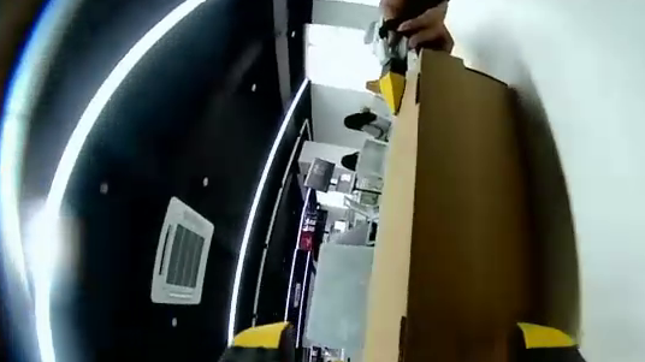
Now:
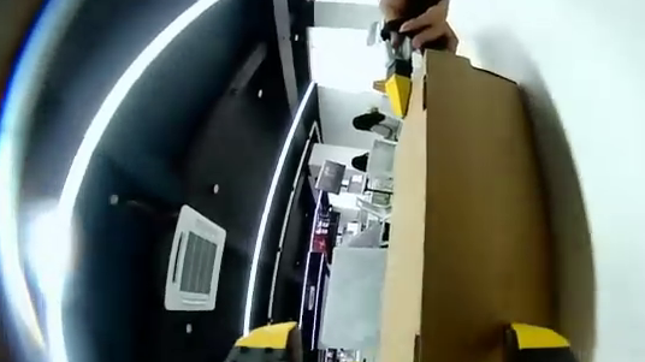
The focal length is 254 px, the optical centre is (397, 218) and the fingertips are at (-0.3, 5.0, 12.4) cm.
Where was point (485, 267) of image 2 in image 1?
[471, 266]
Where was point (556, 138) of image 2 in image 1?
[544, 140]
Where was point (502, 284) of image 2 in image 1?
[487, 284]
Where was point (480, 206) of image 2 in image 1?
[469, 201]
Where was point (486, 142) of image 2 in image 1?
[477, 140]
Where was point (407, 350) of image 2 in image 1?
[392, 346]
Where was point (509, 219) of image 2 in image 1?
[497, 216]
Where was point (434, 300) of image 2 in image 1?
[419, 298]
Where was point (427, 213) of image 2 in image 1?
[415, 208]
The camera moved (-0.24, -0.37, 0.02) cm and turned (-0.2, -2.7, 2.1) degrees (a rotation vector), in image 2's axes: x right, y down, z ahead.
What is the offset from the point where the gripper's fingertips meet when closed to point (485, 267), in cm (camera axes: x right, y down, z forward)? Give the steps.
Same point in image 1: (471, 266)
Lens distortion: small
Without the rotation = (471, 266) rotated by (0.2, 2.7, -2.1) degrees = (486, 263)
Parallax in y = 263 - 267 = -4 px, too small to triangulate
Estimated depth: about 13.4 cm
Right of the camera: about 4.9 cm
Down from the camera: about 2.8 cm
Offset = (right, down, depth) - fingertips = (4.9, 2.8, 13.4) - (-0.3, 5.0, 12.4) = (5.2, -2.2, 1.0) cm
If I closed now, would that point be between the fingertips? no
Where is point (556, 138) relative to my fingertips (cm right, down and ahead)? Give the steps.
Same point in image 1: (544, 140)
Lens distortion: too large to triangulate
Estimated depth: about 15.0 cm
Right of the camera: about 11.5 cm
Down from the camera: about -5.7 cm
Offset = (right, down, depth) - fingertips = (11.5, -5.7, 15.0) - (-0.3, 5.0, 12.4) = (11.8, -10.7, 2.6) cm
If I closed now, would that point be between the fingertips? no
